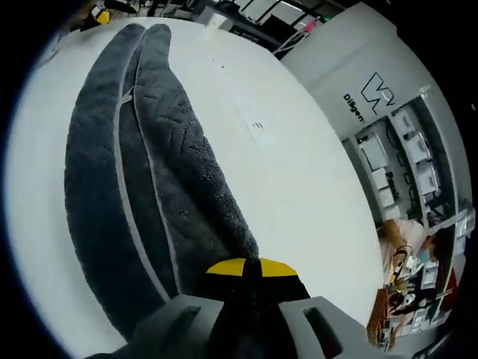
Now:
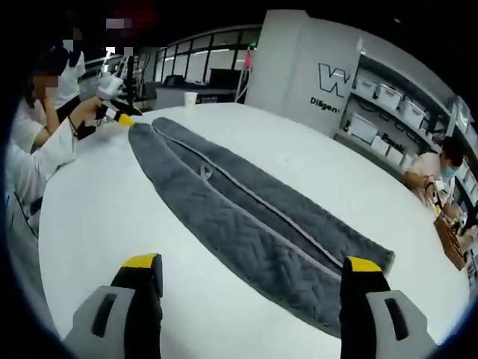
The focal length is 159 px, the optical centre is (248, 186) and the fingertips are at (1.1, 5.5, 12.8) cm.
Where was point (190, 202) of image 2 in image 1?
[81, 125]
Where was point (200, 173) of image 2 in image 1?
[124, 94]
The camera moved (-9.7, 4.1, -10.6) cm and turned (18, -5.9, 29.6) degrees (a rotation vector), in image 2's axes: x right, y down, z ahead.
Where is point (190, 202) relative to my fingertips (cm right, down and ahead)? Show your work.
Same point in image 1: (81, 125)
Lens distortion: too large to triangulate
Depth ≈ 22.5 cm
Right of the camera ≈ -8.7 cm
Down from the camera ≈ 2.4 cm
From the fingertips = (right, down, depth) - fingertips = (-8.7, 2.4, 22.5) - (1.1, 5.5, 12.8) = (-9.8, -3.1, 9.7) cm
If I closed now, would that point be between the fingertips? no
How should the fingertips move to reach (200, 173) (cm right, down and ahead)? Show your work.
Same point in image 1: (124, 94)
Lens distortion: too large to triangulate
Depth ≈ 28.5 cm
Right of the camera ≈ -8.9 cm
Down from the camera ≈ -2.3 cm
From the fingertips = (right, down, depth) - fingertips = (-8.9, -2.3, 28.5) - (1.1, 5.5, 12.8) = (-10.0, -7.8, 15.7) cm
If I closed now, would that point be between the fingertips? no
